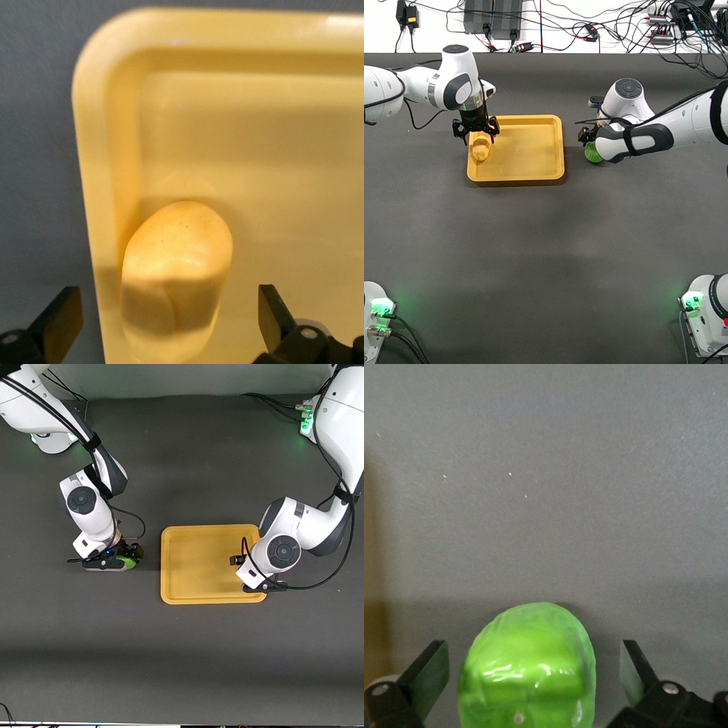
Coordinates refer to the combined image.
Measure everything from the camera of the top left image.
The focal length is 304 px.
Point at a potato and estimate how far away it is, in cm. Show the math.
Pixel: (176, 289)
Opposite edges: (121, 270), (221, 296)
Size in pixels = sqrt((221 - 121)**2 + (296 - 270)**2) = 103 px
Real size ~ 5.5 cm
Depth = focal length * real size / size in pixels = 304 * 5.5 / 103 = 16.2 cm
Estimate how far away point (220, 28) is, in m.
0.13
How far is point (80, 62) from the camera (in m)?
0.13
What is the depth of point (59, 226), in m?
0.19
